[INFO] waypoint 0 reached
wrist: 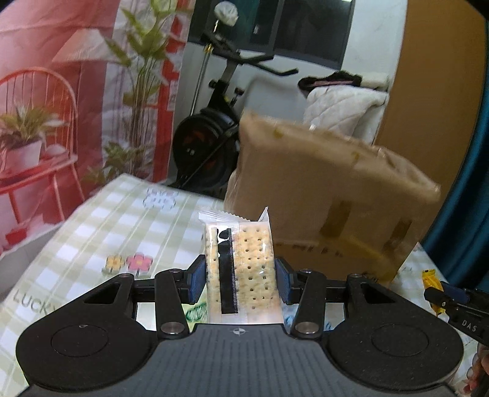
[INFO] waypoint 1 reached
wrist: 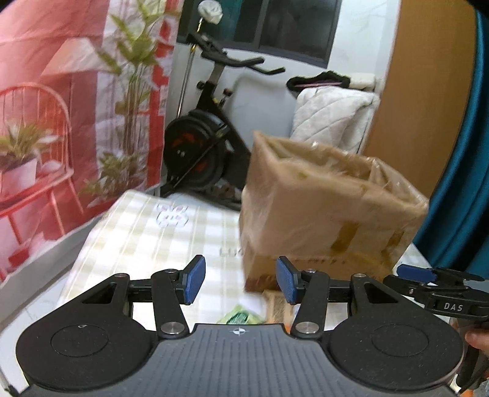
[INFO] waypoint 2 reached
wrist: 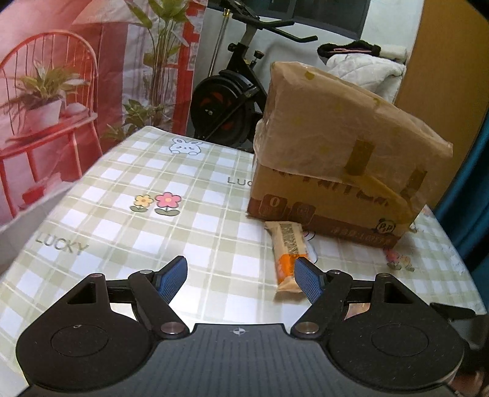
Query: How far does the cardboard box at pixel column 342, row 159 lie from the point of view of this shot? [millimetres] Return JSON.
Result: {"value_mm": 274}
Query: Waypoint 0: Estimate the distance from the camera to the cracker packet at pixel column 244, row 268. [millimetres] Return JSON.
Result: {"value_mm": 138}
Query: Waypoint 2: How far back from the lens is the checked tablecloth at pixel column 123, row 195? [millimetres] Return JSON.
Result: {"value_mm": 338}
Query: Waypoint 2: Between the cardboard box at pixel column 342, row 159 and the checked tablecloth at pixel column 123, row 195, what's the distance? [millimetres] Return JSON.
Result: {"value_mm": 338}
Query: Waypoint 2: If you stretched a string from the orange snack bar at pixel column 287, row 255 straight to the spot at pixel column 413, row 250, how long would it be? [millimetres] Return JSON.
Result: {"value_mm": 337}
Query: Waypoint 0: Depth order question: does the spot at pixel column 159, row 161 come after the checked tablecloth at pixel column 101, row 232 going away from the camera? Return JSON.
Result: {"value": true}
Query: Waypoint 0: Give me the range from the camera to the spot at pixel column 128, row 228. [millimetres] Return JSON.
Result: {"value_mm": 385}
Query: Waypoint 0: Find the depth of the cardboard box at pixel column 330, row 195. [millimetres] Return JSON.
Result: {"value_mm": 247}
